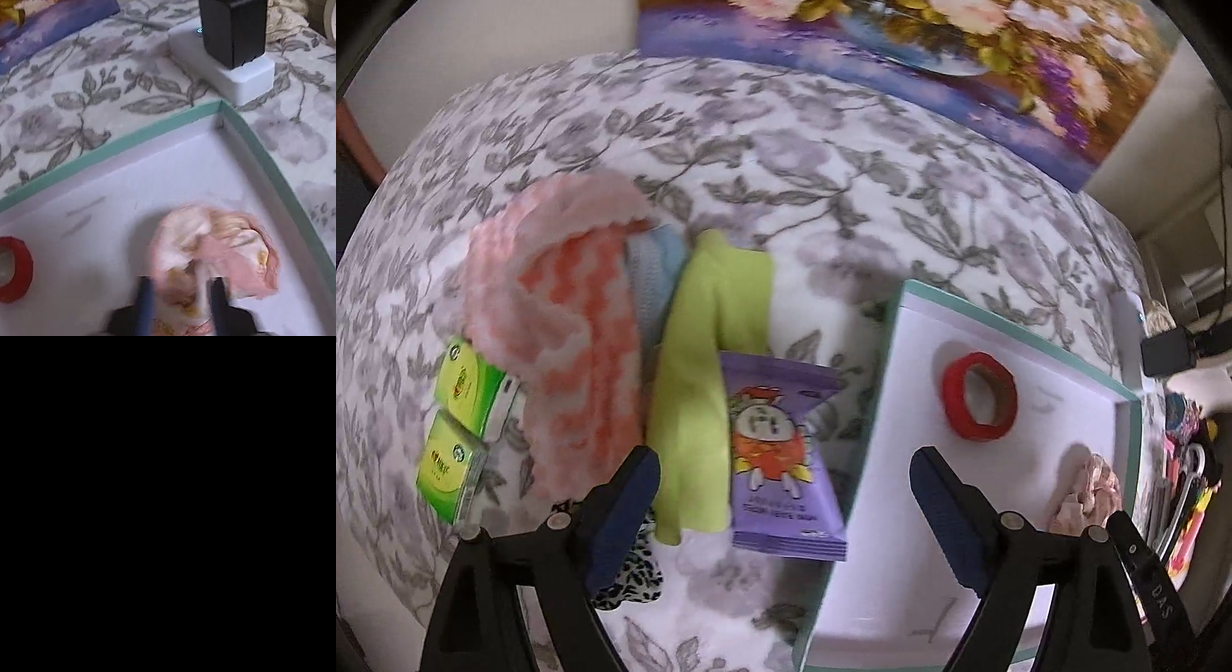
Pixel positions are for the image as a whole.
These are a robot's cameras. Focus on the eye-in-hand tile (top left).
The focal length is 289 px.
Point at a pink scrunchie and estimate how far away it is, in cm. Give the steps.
Pixel: (215, 253)
Edge pixels: (149, 275), (278, 270)
Span in the image = sqrt((278 - 149)**2 + (275 - 270)**2) = 129 px
Actual span ~ 7.6 cm
Distance from the camera = focal length * actual span / span in the image = 289 * 7.6 / 129 = 17.0 cm
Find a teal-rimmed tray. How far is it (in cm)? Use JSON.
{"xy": [88, 160], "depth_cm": 21.1}
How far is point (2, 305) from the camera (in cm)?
19.8
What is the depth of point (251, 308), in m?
0.17
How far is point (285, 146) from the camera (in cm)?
21.5
